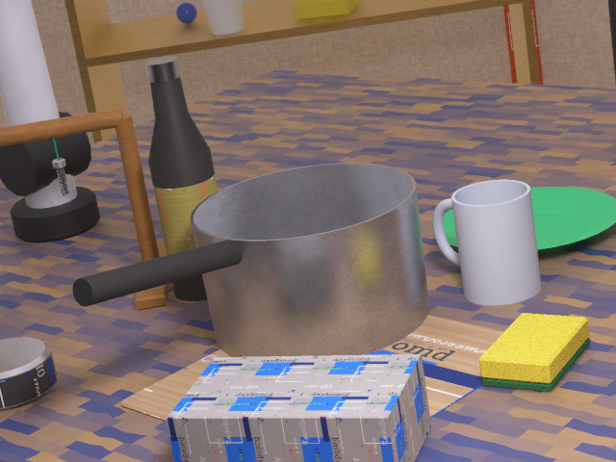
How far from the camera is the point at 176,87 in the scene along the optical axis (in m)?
1.439

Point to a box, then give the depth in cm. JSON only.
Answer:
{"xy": [303, 410], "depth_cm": 108.1}

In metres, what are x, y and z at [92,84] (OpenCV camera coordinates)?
(-0.391, -0.267, 2.814)

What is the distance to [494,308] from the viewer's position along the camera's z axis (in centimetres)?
135.9

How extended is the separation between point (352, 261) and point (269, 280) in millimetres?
71

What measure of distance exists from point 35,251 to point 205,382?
607 mm

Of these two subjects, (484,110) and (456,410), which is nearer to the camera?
(456,410)

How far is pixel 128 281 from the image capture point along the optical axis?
118.0 centimetres

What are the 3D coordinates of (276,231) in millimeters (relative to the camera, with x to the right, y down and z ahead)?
(-29, 0, 1458)

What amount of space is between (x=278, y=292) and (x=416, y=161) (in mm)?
564

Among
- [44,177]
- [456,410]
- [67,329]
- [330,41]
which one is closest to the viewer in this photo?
[456,410]

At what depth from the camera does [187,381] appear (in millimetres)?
1309

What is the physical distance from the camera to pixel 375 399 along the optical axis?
1.079 m

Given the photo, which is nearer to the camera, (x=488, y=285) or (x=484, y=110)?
(x=488, y=285)

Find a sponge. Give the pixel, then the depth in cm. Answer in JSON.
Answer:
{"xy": [535, 351], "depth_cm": 120.0}

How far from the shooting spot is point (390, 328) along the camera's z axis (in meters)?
1.312

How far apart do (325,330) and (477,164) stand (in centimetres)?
52.8

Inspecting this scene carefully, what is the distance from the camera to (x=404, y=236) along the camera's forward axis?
1.309 m

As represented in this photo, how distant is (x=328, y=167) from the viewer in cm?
144.2
